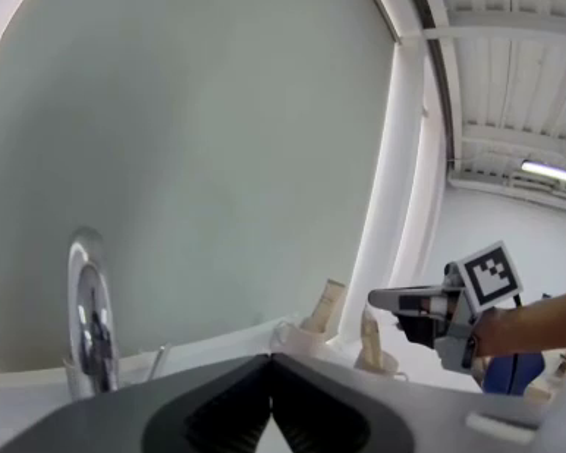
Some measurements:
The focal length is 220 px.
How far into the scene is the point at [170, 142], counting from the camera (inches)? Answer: Maybe 15.7 inches.
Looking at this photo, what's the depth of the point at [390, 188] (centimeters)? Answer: About 128.5 centimeters from the camera.
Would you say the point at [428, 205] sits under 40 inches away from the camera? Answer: No.
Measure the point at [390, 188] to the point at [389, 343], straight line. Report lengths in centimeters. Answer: 93.6 centimeters or so.
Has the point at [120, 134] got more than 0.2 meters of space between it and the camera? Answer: Yes.
